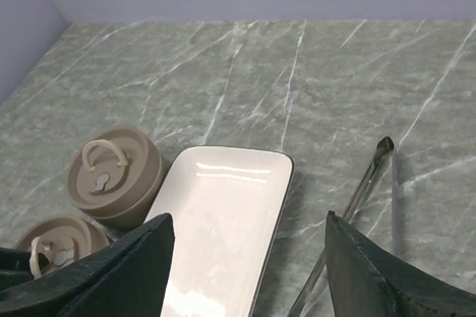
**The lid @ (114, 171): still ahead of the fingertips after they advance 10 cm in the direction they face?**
yes

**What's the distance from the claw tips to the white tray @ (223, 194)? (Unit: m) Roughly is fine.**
approx. 0.31 m

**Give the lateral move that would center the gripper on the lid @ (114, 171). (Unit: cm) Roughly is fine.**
left 16 cm

